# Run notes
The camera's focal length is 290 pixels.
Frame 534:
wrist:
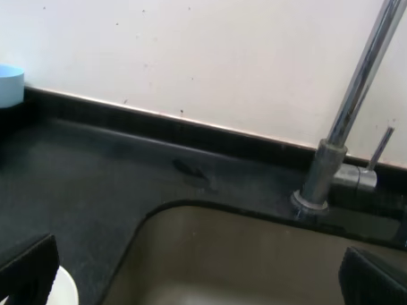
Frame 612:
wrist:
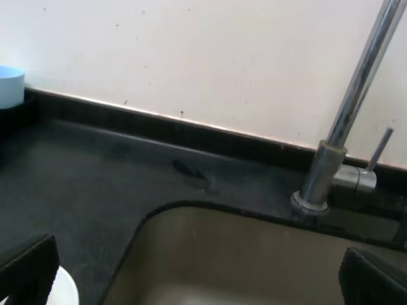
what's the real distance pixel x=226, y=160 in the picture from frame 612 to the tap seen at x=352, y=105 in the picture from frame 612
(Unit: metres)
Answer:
0.211 metres
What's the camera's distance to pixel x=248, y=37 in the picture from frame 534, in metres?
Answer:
0.456 metres
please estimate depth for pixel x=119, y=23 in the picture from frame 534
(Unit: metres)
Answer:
0.467 metres
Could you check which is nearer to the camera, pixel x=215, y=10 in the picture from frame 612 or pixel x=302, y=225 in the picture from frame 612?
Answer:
Pixel x=302, y=225 in the picture from frame 612
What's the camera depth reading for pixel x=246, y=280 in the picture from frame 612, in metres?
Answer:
0.307 metres
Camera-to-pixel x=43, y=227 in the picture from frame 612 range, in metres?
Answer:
0.297 metres
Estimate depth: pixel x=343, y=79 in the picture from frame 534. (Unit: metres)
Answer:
0.465 metres
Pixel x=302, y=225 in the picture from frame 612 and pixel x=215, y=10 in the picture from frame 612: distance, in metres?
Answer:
0.338 metres
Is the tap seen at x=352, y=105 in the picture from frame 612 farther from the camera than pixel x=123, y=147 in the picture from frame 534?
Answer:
No
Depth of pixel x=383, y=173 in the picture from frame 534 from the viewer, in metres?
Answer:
0.507 metres
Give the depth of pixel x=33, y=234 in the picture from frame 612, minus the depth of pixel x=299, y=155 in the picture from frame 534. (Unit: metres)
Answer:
-0.212 metres
